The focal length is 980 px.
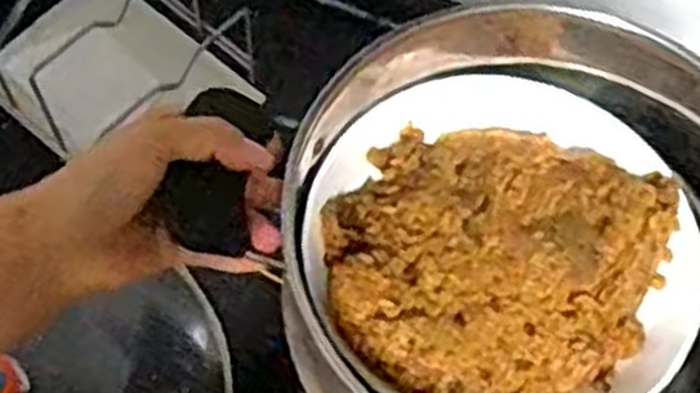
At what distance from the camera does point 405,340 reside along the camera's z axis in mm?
454

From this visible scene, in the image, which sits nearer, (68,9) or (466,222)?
(466,222)

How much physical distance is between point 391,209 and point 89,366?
18.86 inches

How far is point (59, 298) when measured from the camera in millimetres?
441

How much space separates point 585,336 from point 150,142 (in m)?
0.227

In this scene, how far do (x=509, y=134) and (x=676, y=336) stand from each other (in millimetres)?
136

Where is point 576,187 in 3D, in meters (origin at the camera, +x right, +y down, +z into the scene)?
(0.117, -0.005, 0.508)

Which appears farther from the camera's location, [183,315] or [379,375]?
[183,315]

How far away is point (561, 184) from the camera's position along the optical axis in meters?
0.509

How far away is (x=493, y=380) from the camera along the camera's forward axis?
46.3 centimetres

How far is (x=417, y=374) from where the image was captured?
0.457 metres

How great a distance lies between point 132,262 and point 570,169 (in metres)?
0.228

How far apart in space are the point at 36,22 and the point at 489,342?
0.545 metres

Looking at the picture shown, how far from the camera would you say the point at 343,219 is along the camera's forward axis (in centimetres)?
49.9

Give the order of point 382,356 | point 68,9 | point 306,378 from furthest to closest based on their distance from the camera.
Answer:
point 68,9
point 306,378
point 382,356

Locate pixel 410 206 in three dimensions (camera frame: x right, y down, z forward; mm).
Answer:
(31, 5, 499)

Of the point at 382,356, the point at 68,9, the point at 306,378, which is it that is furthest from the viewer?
the point at 68,9

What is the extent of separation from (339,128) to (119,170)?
132 mm

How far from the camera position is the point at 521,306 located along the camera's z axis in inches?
18.90

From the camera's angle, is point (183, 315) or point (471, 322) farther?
point (183, 315)

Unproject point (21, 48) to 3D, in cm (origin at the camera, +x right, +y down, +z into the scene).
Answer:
(-27.3, -12.3, 81.6)

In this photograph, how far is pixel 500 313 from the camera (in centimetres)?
47.6

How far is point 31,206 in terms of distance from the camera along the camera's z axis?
421 millimetres
